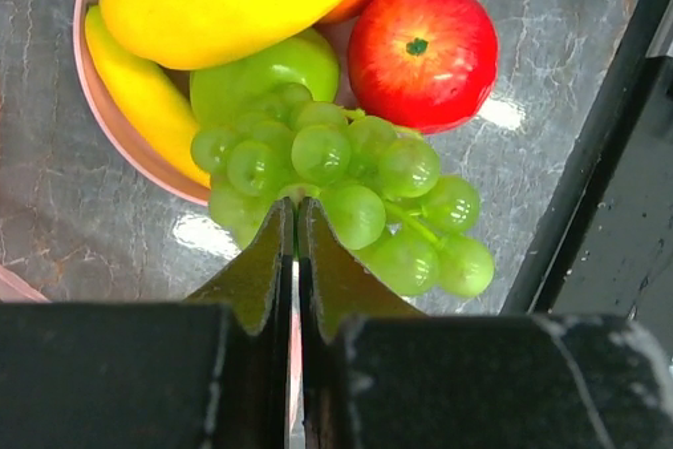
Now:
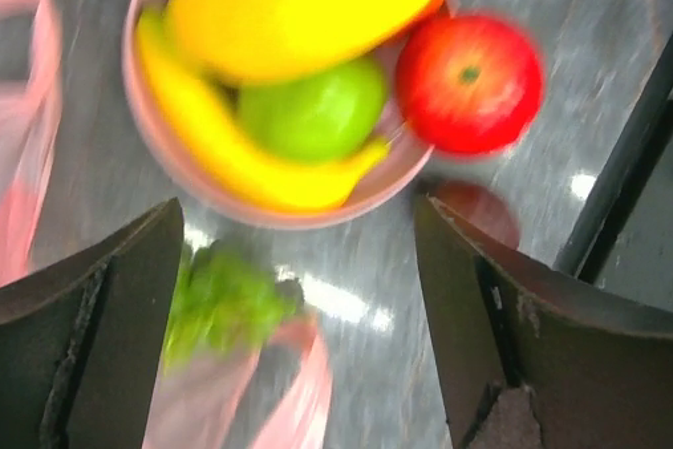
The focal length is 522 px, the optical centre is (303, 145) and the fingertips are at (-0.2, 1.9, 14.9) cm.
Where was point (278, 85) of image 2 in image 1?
[221, 67]
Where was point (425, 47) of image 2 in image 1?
[373, 20]
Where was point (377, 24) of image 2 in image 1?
[315, 0]
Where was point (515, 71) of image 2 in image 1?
[463, 41]
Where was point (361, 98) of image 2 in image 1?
[312, 75]
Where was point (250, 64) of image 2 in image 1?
[188, 47]
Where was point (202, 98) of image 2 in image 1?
[151, 85]
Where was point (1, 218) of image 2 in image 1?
out of view
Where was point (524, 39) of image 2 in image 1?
[484, 5]
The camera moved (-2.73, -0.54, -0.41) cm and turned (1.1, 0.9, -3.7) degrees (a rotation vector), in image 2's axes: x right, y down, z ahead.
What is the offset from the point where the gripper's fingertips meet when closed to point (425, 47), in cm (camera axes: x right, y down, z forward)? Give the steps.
In image 1: (373, 20)
Lens distortion: small
Corrected for the turn = (373, 20) rotated by (-1.1, -0.9, 3.7) degrees = (372, 35)
Shift in x = 372 − 425 = -53 px
Pixels from centre = 372 − 303 = 69 px
Depth = (focal length × move right − pixels from centre × move ahead) / shift = (522 × (-2.73) − 69 × (-0.41)) / (-53) = (-1425.06 − (-28.29)) / (-53) = -1396.77 / (-53) = 26.4 cm
Right of the camera = (x − centre x) × depth / focal length = (425 − 303) × 26.4 / 522 = 6.2 cm
Down from the camera = (y − centre y) × depth / focal length = (47 − 145) × 26.4 / 522 = -5.0 cm
Offset = (right, down, depth) − fingertips = (6.2, -5.0, 26.4) − (-0.2, 1.9, 14.9) = (6.4, -6.9, 11.5) cm
Between the fingers? no
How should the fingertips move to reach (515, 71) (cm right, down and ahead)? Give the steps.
In image 1: (463, 41)
Lens distortion: small
Corrected for the turn = (463, 41) rotated by (-1.1, -0.9, 3.7) degrees = (460, 62)
Shift in x = 460 − 515 = -55 px
Pixels from centre = 460 − 303 = 157 px
Depth = (focal length × move right − pixels from centre × move ahead) / shift = (522 × (-2.73) − 157 × (-0.41)) / (-55) = (-1425.06 − (-64.37)) / (-55) = -1360.69 / (-55) = 24.7 cm
Right of the camera = (x − centre x) × depth / focal length = (515 − 303) × 24.7 / 522 = 10.0 cm
Down from the camera = (y − centre y) × depth / focal length = (71 − 145) × 24.7 / 522 = -3.5 cm
Offset = (right, down, depth) − fingertips = (10.0, -3.5, 24.7) − (-0.2, 1.9, 14.9) = (10.2, -5.4, 9.8) cm
Between the fingers? no
